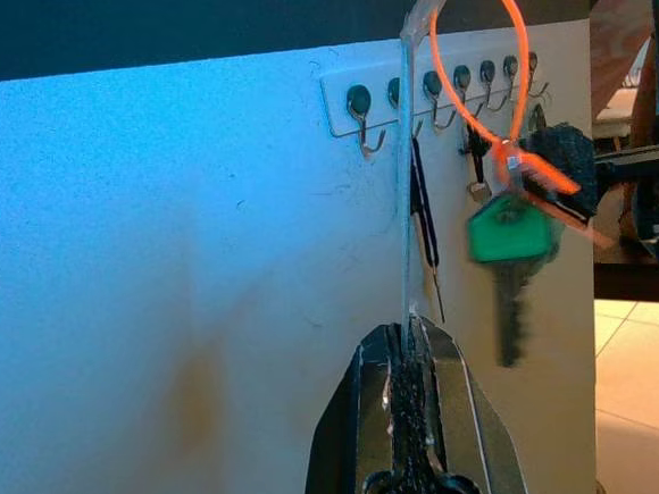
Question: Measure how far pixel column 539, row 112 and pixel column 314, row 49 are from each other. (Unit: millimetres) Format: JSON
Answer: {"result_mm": 291}

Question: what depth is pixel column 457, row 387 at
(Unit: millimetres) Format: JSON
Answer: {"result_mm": 79}

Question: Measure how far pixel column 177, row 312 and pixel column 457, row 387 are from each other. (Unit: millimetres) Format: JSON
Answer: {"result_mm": 199}

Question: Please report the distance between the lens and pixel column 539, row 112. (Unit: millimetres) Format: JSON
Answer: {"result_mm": 471}

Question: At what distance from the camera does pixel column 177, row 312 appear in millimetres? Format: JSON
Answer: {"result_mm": 249}

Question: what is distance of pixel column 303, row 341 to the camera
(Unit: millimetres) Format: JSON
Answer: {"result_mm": 307}

